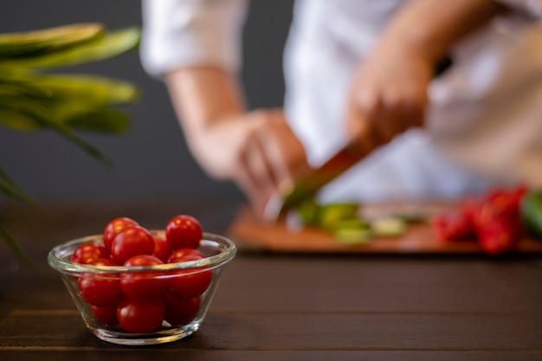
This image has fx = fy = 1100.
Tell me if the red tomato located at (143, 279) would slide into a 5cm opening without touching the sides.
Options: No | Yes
Yes

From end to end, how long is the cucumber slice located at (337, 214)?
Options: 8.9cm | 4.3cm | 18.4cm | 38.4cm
4.3cm

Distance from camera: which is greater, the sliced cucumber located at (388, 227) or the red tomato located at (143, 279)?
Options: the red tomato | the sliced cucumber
the sliced cucumber

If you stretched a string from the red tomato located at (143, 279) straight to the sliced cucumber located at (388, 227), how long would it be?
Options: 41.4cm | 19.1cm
41.4cm

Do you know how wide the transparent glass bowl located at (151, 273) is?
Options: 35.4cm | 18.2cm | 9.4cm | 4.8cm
9.4cm

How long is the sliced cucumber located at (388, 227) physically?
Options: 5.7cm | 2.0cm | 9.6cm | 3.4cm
3.4cm

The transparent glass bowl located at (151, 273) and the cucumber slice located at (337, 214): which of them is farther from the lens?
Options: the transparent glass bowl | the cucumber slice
the cucumber slice

